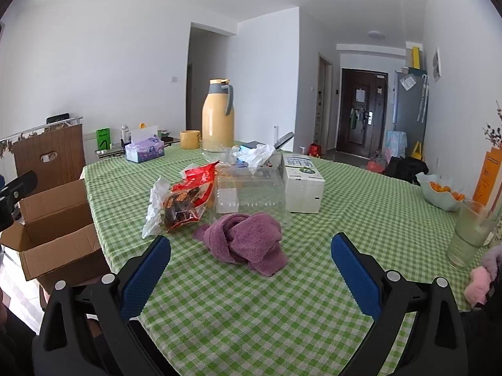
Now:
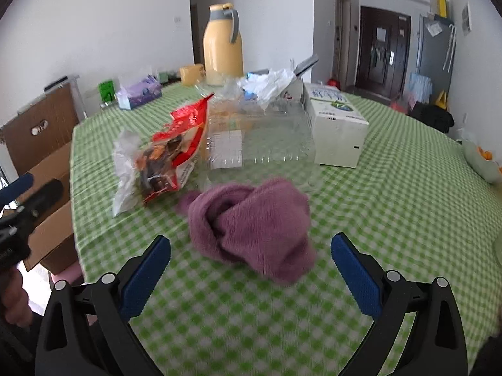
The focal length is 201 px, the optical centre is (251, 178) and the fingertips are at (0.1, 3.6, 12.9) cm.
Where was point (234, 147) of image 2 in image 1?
[232, 198]
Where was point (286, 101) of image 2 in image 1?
[268, 168]
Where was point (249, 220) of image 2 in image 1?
[247, 229]
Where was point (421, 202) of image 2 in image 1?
[371, 232]
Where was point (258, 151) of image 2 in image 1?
[248, 201]
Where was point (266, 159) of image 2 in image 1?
[254, 204]
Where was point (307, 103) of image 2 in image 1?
[283, 169]
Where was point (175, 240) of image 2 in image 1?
[194, 253]
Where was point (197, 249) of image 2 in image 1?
[213, 255]
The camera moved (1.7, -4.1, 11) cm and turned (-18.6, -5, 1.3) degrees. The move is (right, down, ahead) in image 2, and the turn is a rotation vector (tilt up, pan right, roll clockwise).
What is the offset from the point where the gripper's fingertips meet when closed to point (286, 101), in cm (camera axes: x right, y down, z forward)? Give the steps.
Same point in image 1: (268, 168)
Lens distortion: small
With the camera's turn undone = (268, 168) rotated by (18.6, 5, -1.3) degrees = (287, 98)
Parallax in y = 98 − 101 = -3 px, too small to triangulate
Depth by eye ≈ 26.4 cm
Right of the camera ≈ 4.9 cm
Down from the camera ≈ -10.9 cm
From the fingertips = (right, down, depth) − fingertips = (4.9, -10.9, 26.4) − (0.1, 3.6, 12.9) = (4.8, -14.5, 13.5) cm
Would the fingertips close on that exact spot? no
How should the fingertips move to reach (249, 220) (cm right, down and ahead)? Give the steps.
Same point in image 1: (247, 229)
Lens distortion: small
With the camera's turn undone = (247, 229) rotated by (18.6, 5, -1.3) degrees = (265, 163)
Parallax in y = 163 − 220 = -57 px
Pixels from centre = 163 − 178 = -15 px
Depth = (focal length × move down − pixels from centre × move ahead) ÷ parallax = (201 × (-4.1) − (-15) × 11) ÷ (-57) = (-824.1 − (-165)) ÷ (-57) = -659.1 ÷ (-57) = 11.6 cm
Right of the camera = (x − centre x) × depth ÷ focal length = (249 − 251) × 11.6 ÷ 201 = -0.1 cm
Down from the camera = (y − centre y) × depth ÷ focal length = (220 − 178) × 11.6 ÷ 201 = 2.4 cm
From the fingertips = (right, down, depth) − fingertips = (-0.1, 2.4, 11.6) − (0.1, 3.6, 12.9) = (-0.2, -1.2, -1.3) cm
Would the fingertips close on that exact spot? maybe
